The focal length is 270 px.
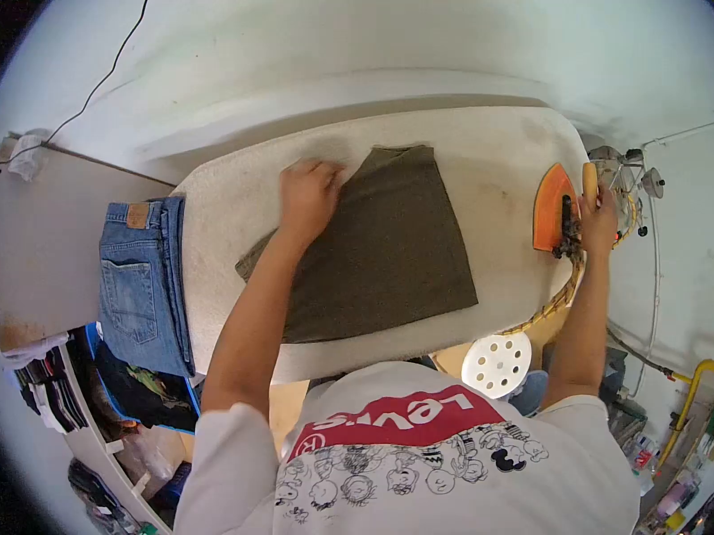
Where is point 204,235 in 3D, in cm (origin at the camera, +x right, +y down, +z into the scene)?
(-29.0, -5.9, 45.9)

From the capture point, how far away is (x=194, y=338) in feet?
1.546

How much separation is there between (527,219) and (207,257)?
0.620 meters

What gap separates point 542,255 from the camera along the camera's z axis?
0.462m

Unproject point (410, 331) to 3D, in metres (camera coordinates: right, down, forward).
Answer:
(0.094, 0.114, 0.470)

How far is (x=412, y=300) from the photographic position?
45.7 centimetres

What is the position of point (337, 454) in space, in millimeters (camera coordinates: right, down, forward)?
(-19, 153, 186)

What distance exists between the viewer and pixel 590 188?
33.9 cm

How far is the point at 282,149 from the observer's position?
449 mm

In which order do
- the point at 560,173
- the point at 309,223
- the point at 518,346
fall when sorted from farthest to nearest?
the point at 518,346 → the point at 560,173 → the point at 309,223

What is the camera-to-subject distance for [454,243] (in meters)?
0.447

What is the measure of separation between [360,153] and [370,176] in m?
0.058

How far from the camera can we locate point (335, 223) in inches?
17.26

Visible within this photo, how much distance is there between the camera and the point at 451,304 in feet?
1.516

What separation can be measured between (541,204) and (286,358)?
580 millimetres

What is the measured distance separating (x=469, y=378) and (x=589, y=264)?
0.703m

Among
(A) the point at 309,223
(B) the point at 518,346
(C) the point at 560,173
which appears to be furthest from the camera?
(B) the point at 518,346

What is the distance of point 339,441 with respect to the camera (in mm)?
200

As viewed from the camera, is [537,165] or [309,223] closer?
[309,223]

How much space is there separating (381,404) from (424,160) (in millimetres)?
379

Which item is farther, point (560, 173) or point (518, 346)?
point (518, 346)

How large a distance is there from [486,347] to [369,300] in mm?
637
